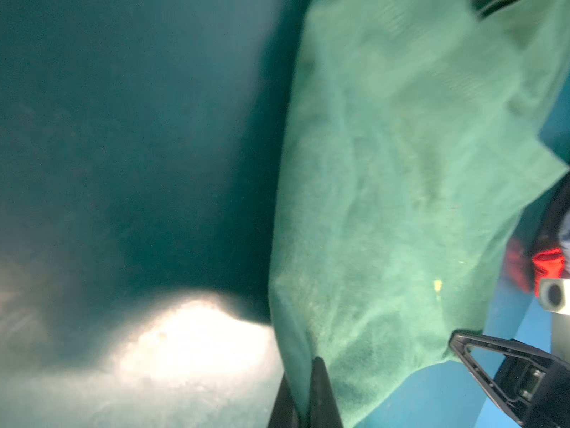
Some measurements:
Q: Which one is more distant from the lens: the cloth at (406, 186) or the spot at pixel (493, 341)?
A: The spot at pixel (493, 341).
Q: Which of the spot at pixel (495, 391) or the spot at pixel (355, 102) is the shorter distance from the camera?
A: The spot at pixel (355, 102).
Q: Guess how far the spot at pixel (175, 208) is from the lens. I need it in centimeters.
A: 9.4 cm.
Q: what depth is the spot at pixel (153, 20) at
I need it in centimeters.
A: 7.8 cm.
